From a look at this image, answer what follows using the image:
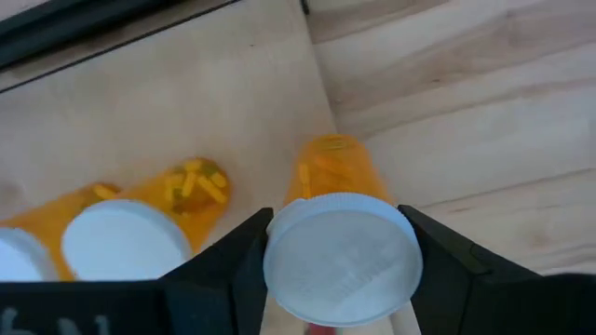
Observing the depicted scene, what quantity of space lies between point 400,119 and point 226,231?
0.132m

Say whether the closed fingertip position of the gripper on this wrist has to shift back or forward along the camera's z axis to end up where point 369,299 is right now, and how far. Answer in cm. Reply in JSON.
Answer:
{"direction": "back", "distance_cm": 2.5}

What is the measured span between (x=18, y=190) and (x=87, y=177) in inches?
2.00

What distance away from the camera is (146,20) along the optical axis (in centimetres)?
16.2

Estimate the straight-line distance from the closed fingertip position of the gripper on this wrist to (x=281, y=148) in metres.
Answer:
0.066

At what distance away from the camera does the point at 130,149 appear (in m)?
0.174

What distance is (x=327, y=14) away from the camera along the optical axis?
0.182 metres

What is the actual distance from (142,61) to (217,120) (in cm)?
4.8

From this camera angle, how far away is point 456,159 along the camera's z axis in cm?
20.3

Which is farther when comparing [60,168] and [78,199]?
[60,168]

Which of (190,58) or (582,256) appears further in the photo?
(582,256)

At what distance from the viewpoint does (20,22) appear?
16.0 centimetres

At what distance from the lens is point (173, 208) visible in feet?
0.450

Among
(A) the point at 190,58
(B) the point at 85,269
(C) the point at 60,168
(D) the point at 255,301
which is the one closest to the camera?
(D) the point at 255,301

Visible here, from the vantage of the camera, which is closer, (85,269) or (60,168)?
(85,269)

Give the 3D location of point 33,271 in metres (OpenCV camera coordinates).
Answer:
(-0.105, 0.040, 0.117)

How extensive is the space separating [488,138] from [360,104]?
0.087 m

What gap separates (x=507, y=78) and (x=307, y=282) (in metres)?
0.183

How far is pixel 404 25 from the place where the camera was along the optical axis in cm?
18.0

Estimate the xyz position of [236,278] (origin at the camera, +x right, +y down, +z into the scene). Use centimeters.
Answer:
(-1.4, 2.4, 6.7)

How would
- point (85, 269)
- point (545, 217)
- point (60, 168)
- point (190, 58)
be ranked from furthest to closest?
point (545, 217), point (60, 168), point (190, 58), point (85, 269)

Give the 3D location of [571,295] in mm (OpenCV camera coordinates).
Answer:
(37, 17, 41)

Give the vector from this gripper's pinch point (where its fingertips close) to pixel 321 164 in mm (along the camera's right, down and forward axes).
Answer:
(-3, -21, 4)

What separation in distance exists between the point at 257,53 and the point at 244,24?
1.4 cm

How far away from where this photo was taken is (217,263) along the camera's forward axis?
0.065m

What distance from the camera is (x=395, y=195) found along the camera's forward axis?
21.5cm

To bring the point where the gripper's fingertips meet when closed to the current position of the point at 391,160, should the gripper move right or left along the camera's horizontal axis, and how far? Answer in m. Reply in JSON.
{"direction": "right", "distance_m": 0.052}
